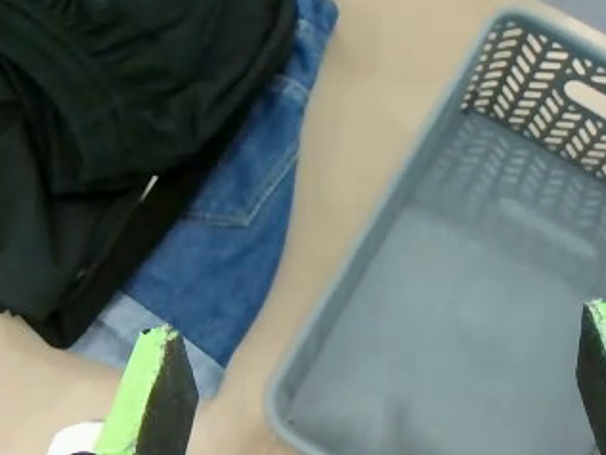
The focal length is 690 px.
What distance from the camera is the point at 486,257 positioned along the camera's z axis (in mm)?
489

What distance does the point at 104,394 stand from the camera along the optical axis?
45.2 cm

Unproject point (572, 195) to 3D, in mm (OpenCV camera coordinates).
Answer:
(205, -22, 506)

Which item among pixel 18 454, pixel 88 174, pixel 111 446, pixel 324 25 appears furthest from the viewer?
pixel 324 25

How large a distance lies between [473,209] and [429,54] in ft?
0.454

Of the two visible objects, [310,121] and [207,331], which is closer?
[207,331]

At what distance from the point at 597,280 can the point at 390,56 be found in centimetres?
24.0

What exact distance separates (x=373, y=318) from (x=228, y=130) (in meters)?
0.159

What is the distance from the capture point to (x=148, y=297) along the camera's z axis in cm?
44.4

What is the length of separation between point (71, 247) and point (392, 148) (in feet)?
0.821

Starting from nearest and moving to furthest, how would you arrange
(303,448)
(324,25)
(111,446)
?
(111,446) < (303,448) < (324,25)

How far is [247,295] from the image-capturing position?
45.3 centimetres

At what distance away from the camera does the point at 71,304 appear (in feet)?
1.336

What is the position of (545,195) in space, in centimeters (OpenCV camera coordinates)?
(18.3, -2.2, 50.5)

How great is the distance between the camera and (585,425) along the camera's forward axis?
1.475ft

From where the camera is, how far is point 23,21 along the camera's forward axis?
0.385 meters

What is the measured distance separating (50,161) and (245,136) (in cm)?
14.0

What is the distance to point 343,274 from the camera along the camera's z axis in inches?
14.12

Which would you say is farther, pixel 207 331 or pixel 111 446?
pixel 207 331

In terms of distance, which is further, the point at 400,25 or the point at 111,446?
the point at 400,25

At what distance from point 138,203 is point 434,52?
27.5 centimetres

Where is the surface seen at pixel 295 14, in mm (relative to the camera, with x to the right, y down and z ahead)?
(-7, -130, 416)

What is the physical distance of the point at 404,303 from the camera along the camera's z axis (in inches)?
18.76
